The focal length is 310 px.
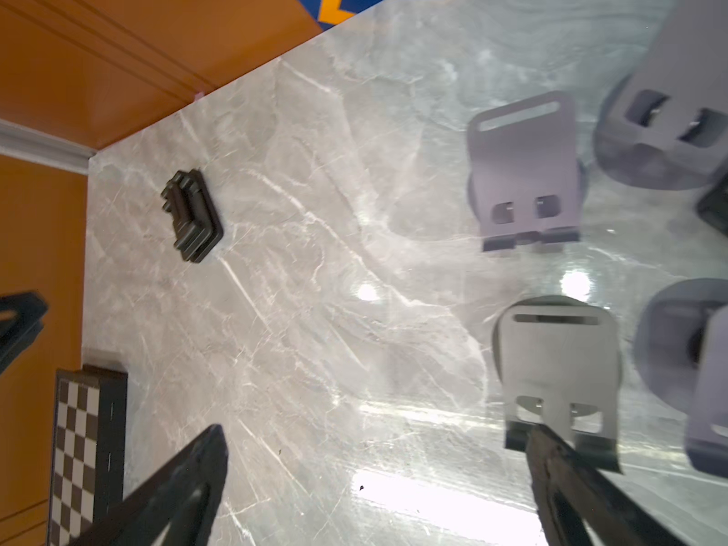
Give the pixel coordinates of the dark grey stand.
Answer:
(560, 358)

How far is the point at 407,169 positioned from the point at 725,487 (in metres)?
0.304

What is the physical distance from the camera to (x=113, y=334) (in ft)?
1.824

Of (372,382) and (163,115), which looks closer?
(372,382)

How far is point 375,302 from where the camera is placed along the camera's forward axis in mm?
306

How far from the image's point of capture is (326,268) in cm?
33.8

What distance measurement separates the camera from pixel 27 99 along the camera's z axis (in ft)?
1.638

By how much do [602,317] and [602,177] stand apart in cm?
11.7

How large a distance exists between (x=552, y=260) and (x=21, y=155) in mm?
889

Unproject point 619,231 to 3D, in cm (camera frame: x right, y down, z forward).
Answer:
(18.4, -2.8, 21.1)

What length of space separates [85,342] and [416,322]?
66.8 cm

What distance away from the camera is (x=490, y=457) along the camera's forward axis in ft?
0.812

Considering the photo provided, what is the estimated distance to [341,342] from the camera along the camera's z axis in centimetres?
32.3

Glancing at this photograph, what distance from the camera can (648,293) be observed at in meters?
0.202

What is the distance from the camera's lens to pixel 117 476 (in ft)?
1.662

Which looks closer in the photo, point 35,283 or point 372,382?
point 372,382

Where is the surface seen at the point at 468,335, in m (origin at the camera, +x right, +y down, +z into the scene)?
(0.091, 0.050, 0.260)
